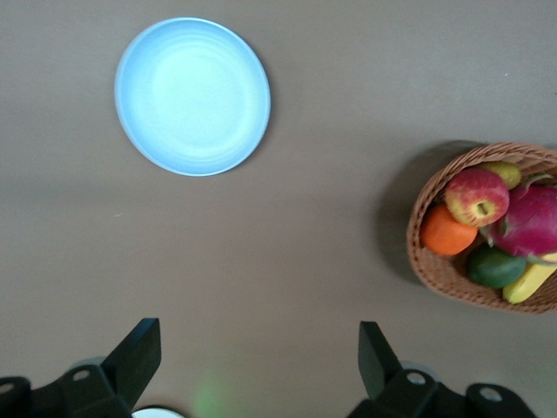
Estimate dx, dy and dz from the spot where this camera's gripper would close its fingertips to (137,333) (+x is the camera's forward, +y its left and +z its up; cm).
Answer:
(-3.2, 4.6, 1.5)

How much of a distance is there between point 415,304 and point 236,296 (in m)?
0.314

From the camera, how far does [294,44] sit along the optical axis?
17.59 inches

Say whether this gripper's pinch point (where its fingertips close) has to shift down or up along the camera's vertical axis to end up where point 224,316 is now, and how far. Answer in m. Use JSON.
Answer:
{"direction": "down", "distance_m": 0.117}

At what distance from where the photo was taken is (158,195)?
1.659ft

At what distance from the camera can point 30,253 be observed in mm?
527

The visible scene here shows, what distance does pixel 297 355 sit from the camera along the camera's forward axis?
61.6cm

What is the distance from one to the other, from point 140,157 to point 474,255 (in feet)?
1.729

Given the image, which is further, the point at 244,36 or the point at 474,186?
the point at 244,36

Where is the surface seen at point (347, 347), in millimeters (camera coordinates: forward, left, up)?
(615, -122, -247)

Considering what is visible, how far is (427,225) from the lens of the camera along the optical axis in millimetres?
477

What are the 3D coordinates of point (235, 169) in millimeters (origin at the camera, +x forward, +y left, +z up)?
(498, 68, 64)

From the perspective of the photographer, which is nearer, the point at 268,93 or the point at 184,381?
the point at 268,93

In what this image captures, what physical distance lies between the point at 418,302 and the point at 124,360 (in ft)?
1.872

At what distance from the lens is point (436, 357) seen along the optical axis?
633mm

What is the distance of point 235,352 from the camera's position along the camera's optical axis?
1.992 feet

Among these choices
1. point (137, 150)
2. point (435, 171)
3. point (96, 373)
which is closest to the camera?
point (96, 373)

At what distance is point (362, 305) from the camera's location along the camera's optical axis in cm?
58.7

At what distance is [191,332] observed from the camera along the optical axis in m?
0.589

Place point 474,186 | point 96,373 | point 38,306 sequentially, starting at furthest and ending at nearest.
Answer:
1. point 38,306
2. point 474,186
3. point 96,373

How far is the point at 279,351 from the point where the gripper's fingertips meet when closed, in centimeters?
48.5

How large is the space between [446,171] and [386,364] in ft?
1.295

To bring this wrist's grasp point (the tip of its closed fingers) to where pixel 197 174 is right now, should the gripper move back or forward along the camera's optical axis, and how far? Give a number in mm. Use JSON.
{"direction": "forward", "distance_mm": 308}

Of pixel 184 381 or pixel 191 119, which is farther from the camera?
pixel 184 381

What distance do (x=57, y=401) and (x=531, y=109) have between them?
0.618 meters

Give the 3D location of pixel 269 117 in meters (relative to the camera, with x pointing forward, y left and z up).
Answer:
(0.476, 0.017, 0.135)

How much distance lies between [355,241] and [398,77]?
0.251 meters
